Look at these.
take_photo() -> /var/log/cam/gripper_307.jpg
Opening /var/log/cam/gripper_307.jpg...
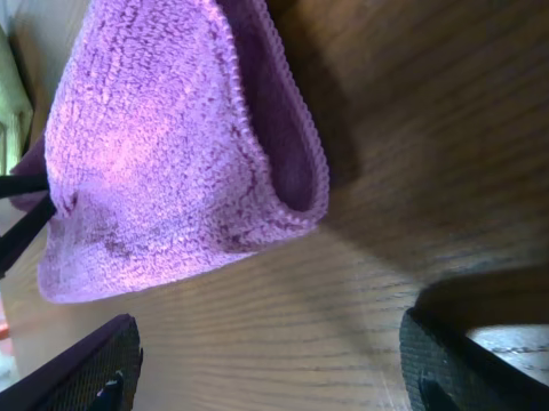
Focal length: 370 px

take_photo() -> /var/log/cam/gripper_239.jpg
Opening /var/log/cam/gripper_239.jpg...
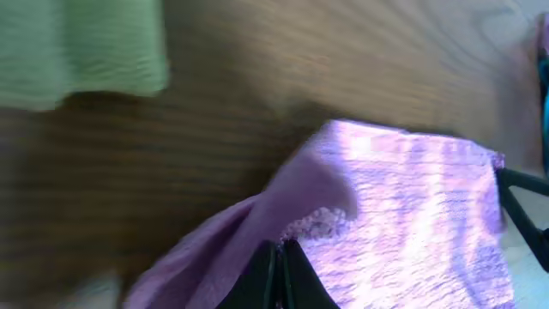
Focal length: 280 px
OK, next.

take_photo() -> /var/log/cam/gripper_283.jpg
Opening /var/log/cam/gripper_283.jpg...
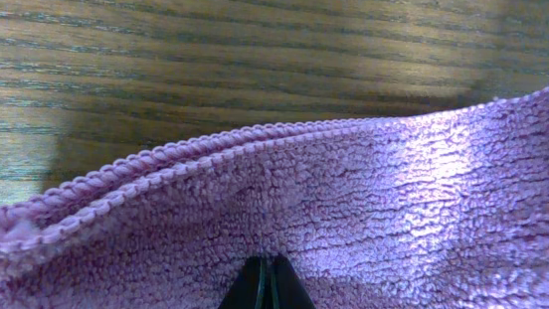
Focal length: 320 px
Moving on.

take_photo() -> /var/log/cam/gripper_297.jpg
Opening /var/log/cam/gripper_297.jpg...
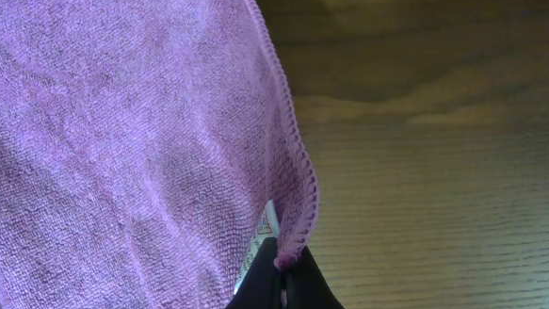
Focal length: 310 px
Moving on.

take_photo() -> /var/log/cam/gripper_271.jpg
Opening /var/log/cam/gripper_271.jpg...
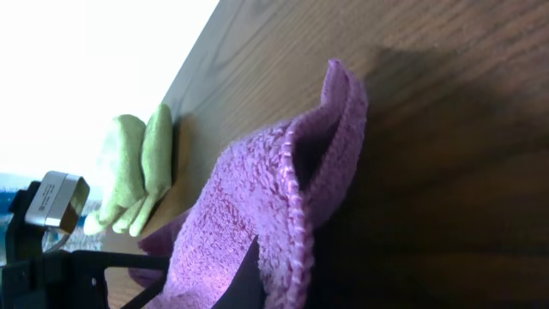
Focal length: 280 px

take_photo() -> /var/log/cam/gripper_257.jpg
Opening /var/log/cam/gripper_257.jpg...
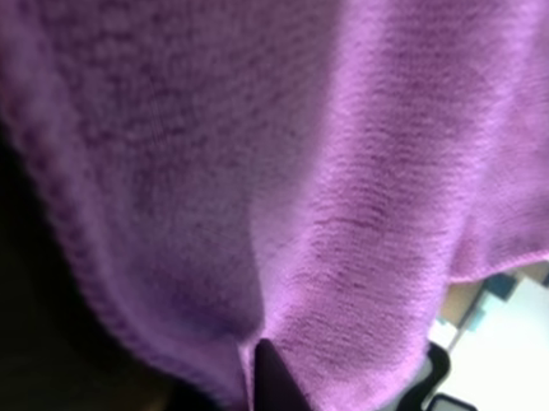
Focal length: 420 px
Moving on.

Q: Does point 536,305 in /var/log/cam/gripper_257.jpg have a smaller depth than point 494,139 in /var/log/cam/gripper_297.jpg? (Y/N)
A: N
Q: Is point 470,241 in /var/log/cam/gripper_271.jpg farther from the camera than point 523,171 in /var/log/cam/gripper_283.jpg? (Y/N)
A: N
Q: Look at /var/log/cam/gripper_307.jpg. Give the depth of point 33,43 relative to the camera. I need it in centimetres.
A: 29.8 centimetres
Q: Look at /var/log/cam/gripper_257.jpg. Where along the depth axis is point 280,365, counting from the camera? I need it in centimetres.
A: 7.7 centimetres
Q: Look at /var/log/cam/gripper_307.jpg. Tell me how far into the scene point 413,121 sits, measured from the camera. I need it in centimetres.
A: 8.9 centimetres
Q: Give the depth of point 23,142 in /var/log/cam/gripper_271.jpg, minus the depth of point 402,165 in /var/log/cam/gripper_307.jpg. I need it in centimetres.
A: 52.1 centimetres
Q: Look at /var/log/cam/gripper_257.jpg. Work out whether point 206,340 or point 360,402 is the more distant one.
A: point 360,402
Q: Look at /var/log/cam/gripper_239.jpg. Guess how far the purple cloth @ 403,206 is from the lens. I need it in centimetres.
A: 18.2 centimetres
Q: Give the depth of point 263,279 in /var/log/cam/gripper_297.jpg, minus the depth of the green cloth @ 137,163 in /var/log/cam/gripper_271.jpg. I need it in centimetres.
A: -26.5 centimetres
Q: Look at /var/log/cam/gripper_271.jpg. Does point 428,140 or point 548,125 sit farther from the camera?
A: point 428,140
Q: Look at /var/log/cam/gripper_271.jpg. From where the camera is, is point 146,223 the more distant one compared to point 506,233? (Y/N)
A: Y
